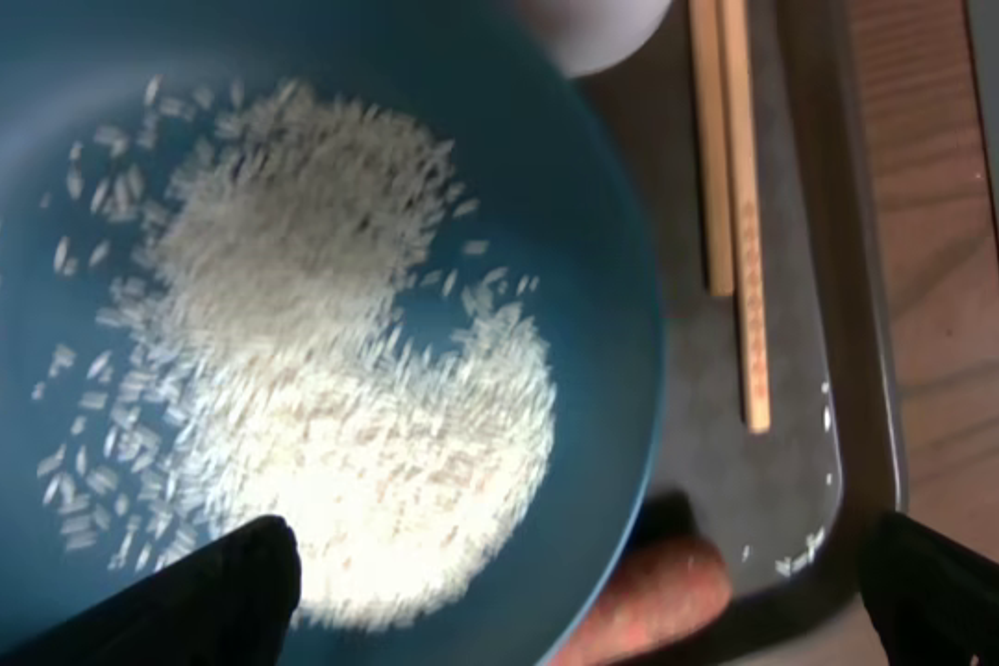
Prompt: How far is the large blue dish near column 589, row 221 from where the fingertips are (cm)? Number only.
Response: 7.9

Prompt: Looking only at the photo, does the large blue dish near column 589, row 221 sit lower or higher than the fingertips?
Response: higher

